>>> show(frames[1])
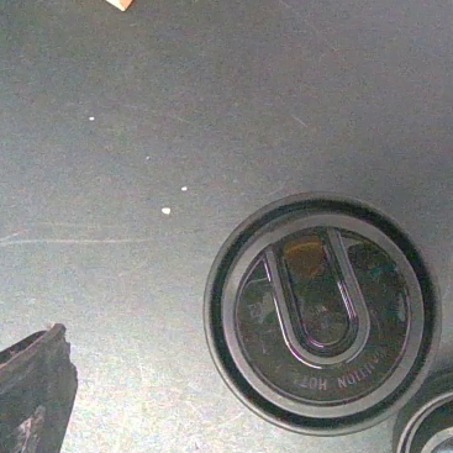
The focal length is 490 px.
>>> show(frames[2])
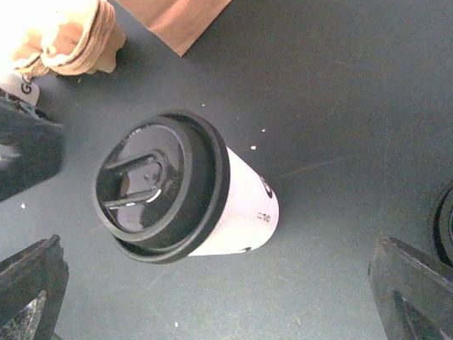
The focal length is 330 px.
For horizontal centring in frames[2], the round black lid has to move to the right.
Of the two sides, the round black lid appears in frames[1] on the right.
